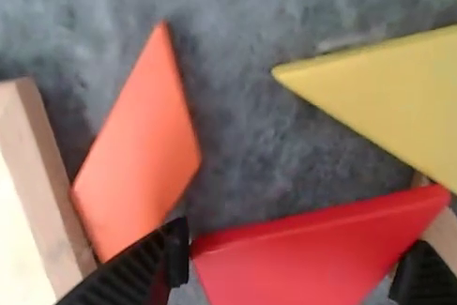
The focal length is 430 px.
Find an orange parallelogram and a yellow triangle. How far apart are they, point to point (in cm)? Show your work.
Orange parallelogram: at (140, 166), depth ~ 10.6 cm
Yellow triangle: at (417, 99), depth ~ 9.9 cm
Difference across the image ~ 6.7 cm
Depth difference = 10.6 - 9.9 = 0.7 cm
Straight-line distance = sqrt(difference across the image**2 + depth difference**2) = sqrt(6.7**2 + 0.7**2) = 6.7 cm
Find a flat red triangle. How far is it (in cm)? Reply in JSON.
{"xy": [313, 268], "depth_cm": 11.2}
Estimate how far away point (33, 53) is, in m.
0.104
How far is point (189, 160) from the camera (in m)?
0.105
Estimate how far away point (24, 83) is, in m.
0.097
